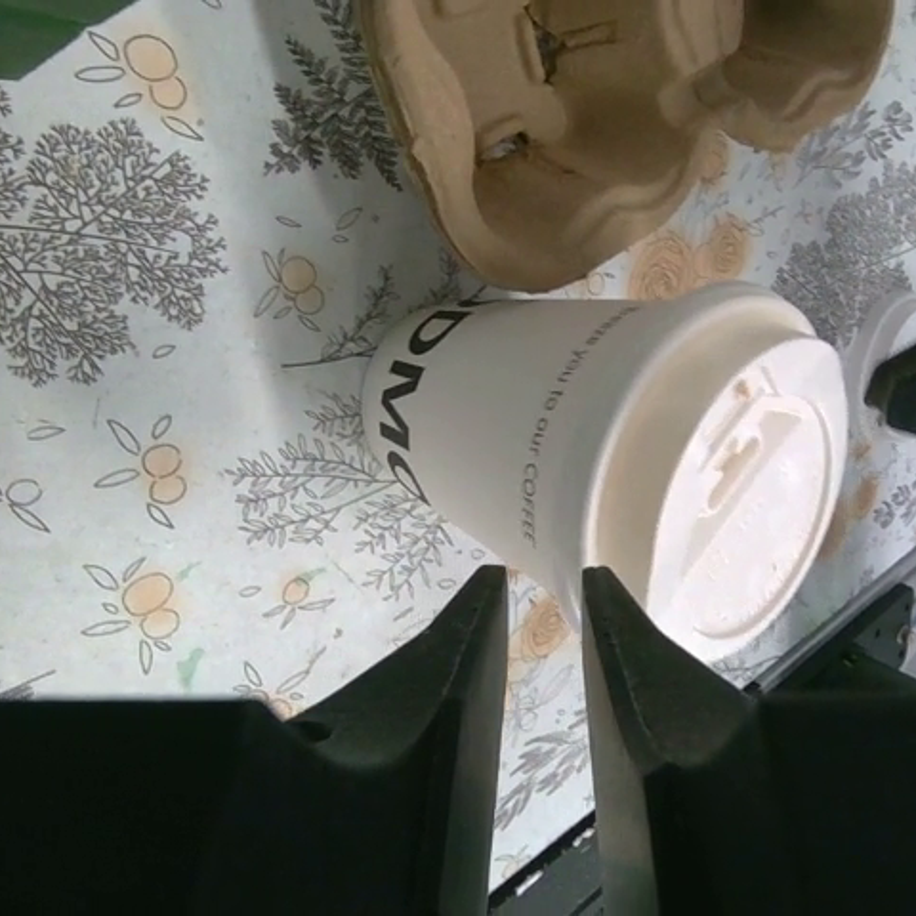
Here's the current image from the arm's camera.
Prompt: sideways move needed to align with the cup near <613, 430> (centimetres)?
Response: right: 1.3 centimetres

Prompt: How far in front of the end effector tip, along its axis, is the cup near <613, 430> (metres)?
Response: around 0.026 metres

